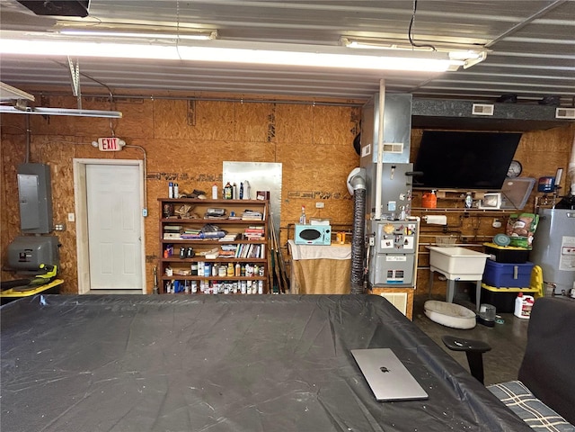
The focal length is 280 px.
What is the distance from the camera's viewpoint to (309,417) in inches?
39.9

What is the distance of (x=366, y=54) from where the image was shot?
1.82 m

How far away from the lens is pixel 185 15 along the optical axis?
7.55 feet

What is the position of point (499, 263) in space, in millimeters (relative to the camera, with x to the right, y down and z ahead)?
(3059, 679, 4031)

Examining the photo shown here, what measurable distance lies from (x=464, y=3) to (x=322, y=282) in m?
3.19

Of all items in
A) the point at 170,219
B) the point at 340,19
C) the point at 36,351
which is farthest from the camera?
the point at 170,219

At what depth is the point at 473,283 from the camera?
445cm

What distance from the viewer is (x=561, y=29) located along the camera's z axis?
2385mm

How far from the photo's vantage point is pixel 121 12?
2.26 m

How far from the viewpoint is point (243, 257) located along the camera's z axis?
397cm

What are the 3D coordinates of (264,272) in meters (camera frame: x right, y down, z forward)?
(-0.33, 0.82, 4.07)

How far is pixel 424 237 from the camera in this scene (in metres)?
4.48

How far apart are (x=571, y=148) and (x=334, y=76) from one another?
418 cm

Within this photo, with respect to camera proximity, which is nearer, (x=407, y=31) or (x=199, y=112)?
(x=407, y=31)

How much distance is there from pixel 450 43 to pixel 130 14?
2.75 m

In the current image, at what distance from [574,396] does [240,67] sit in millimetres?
3697

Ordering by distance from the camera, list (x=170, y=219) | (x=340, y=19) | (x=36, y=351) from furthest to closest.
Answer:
1. (x=170, y=219)
2. (x=340, y=19)
3. (x=36, y=351)

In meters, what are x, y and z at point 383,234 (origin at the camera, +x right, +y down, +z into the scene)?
(1.21, 0.23, 3.54)

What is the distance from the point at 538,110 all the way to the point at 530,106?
0.38ft

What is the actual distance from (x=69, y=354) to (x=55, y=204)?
379cm

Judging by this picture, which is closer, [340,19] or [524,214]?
[340,19]

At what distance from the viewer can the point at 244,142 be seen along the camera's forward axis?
428cm
